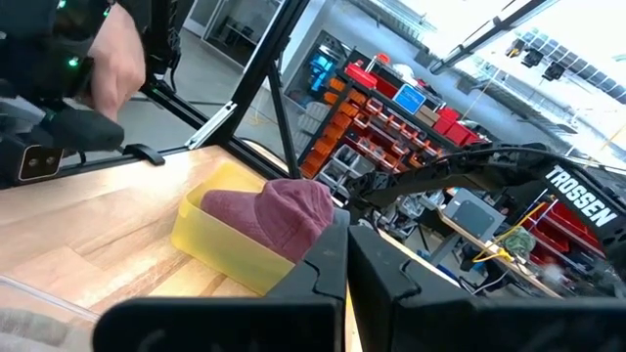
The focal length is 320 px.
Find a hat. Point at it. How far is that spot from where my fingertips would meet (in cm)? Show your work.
Where the fingertips would meet: at (345, 231), depth ≈ 10.9 cm
Hat: at (281, 215), depth ≈ 35.7 cm
Forward = object depth - fingertip depth = 35.7 - 10.9 = 24.8 cm
Right of the fingertips ≈ -4.8 cm
Down from the fingertips ≈ 2.4 cm
Straight-line distance = √(forward² + right² + down²) = √(24.8² + (-4.8)² + 2.4²) = 25.4 cm
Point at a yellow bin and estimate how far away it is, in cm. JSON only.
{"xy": [205, 238], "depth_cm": 37.0}
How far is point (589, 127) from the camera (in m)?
3.35
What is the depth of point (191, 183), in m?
0.52
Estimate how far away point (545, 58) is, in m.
3.29
